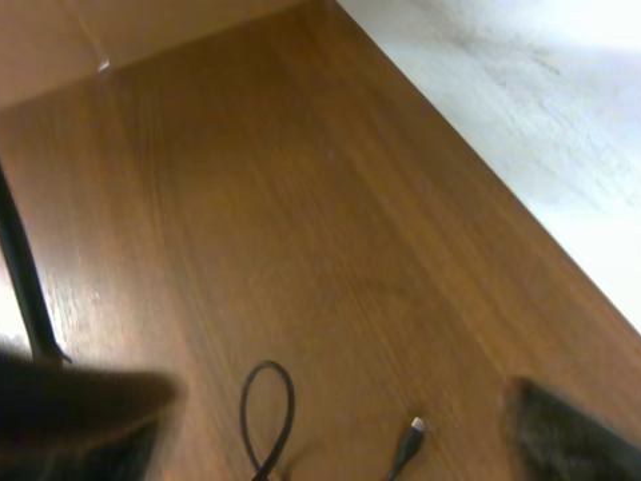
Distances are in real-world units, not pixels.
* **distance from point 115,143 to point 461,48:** 51.1 centimetres.
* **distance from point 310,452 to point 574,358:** 27.9 centimetres.
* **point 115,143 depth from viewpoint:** 66.4 centimetres.
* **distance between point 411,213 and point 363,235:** 6.8 centimetres.
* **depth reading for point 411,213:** 54.1 centimetres.
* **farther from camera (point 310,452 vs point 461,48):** Point 461,48.
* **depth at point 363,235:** 53.2 centimetres.
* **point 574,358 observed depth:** 42.8 centimetres.
